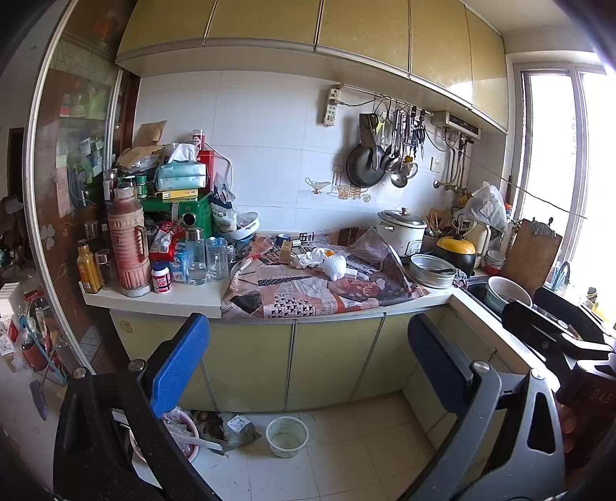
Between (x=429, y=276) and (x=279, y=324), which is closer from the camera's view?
(x=279, y=324)

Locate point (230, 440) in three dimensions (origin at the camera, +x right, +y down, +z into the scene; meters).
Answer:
(-0.345, 0.850, 0.753)

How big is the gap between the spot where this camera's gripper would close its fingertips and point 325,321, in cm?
66.4

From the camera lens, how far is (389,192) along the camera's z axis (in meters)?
1.224

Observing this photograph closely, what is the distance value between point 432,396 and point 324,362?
2.040ft

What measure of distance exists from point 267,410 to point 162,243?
2.898 ft

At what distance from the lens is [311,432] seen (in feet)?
2.974

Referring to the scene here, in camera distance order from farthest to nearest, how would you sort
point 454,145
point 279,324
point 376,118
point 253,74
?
point 454,145 > point 376,118 > point 253,74 > point 279,324

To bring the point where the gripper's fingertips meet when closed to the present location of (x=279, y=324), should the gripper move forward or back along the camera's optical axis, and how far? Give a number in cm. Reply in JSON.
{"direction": "forward", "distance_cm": 59.3}

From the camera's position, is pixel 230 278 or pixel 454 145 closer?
pixel 230 278

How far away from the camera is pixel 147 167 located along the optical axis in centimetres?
72.7

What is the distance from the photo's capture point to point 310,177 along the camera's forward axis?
1.110 meters

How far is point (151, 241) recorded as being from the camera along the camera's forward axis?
0.664m

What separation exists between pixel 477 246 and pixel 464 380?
4.215ft

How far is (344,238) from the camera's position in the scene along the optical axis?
1.249m

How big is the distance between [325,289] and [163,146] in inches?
33.57

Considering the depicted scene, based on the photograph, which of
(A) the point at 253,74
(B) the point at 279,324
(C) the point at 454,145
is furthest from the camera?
(C) the point at 454,145

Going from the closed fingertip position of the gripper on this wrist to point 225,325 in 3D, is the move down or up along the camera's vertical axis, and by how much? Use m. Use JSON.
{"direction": "down", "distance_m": 0.206}

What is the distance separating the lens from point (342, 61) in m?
0.675

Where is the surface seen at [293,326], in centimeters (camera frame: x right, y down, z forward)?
(-4.8, 25.1, 74.0)

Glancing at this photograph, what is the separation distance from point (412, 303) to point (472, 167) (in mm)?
1099

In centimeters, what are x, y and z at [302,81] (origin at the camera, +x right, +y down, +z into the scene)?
(-2.7, -78.0, 90.6)

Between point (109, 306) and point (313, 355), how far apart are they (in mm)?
750

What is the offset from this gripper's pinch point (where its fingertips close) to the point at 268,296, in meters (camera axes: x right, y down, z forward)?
(-0.122, 0.113, 0.588)

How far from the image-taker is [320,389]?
0.931 m

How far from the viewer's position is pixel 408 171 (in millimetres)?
1104
